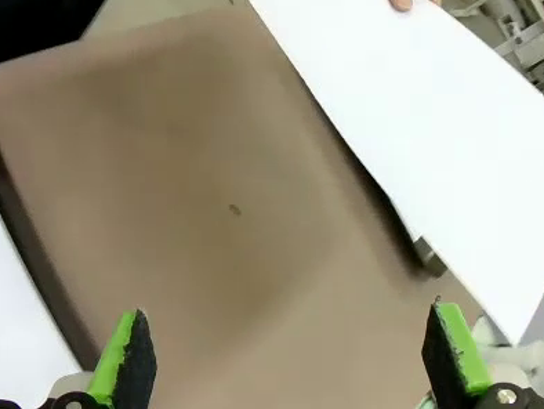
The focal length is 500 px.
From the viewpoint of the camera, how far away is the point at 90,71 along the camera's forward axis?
0.488 meters

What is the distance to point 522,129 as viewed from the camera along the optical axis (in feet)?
1.141

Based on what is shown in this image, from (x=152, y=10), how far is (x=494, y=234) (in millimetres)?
1641

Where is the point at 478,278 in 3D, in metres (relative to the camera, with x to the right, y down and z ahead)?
(0.120, 0.045, 0.272)

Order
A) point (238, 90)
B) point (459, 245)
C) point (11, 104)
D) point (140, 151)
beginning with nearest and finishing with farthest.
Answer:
1. point (459, 245)
2. point (11, 104)
3. point (140, 151)
4. point (238, 90)

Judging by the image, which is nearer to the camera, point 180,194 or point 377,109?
point 377,109

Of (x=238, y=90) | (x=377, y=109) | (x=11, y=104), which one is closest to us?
(x=377, y=109)

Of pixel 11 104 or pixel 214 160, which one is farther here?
pixel 214 160

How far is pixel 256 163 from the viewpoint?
22.98 inches

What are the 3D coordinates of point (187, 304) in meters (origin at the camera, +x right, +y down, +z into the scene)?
(-0.084, 0.100, 0.483)

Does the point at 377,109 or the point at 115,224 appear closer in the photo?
the point at 377,109

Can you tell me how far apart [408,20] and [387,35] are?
36mm

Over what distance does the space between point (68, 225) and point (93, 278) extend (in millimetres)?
53

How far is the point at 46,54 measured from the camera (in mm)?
462

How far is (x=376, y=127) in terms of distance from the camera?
12.06 inches

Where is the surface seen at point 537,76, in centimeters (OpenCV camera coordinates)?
(205.0, -94.9, 336.0)

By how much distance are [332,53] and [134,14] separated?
59.00 inches

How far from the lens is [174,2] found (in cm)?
172.5

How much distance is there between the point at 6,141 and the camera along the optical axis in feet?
1.364

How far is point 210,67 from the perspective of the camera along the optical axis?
584 mm

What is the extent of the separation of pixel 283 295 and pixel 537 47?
3.634m

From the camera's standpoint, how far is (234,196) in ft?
1.813

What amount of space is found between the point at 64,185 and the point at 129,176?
69 mm
